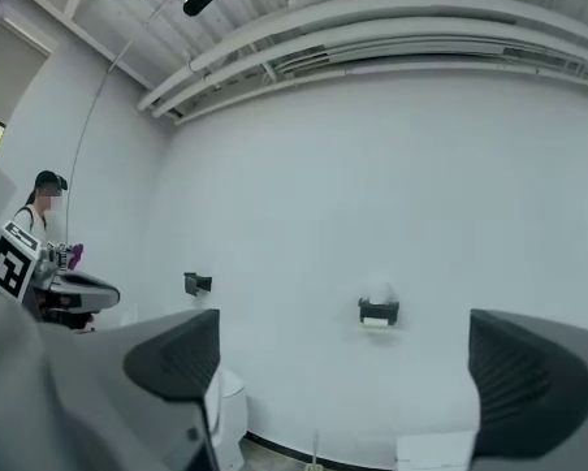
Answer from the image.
quick q: pixel 237,125 under 84 centimetres from the cam?
Answer: no
Point to any holder.
Answer: 376,310
Let me know the depth of pixel 237,333. (in centimetres) Round it. Say it as you would aloud.
Answer: one hundred twelve centimetres
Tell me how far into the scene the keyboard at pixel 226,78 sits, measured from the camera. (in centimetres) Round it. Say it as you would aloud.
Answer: no keyboard visible
